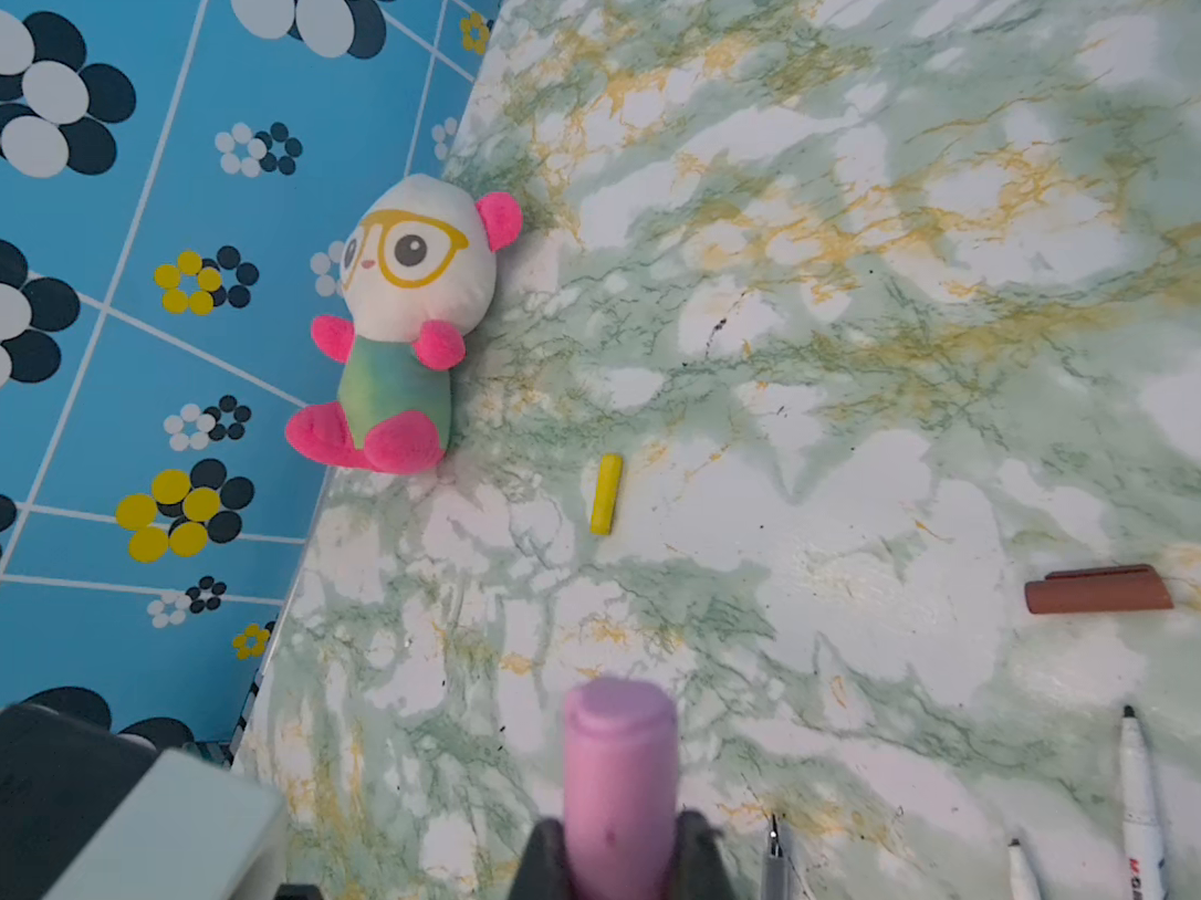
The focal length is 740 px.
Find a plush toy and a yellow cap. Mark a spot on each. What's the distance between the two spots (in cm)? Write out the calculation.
Plush toy: at (404, 328), depth ≈ 47.5 cm
Yellow cap: at (608, 494), depth ≈ 40.4 cm
Offset in the image plane ≈ 16.2 cm
Depth offset = 47.5 - 40.4 = 7.1 cm
Distance = √(offset in the image plane² + depth offset²) = √(16.2² + 7.1²) = 17.7 cm
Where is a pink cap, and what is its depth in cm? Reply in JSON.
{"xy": [619, 765], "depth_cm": 7.8}
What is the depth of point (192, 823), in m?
0.105
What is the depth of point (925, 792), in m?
0.278
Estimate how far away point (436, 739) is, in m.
0.454
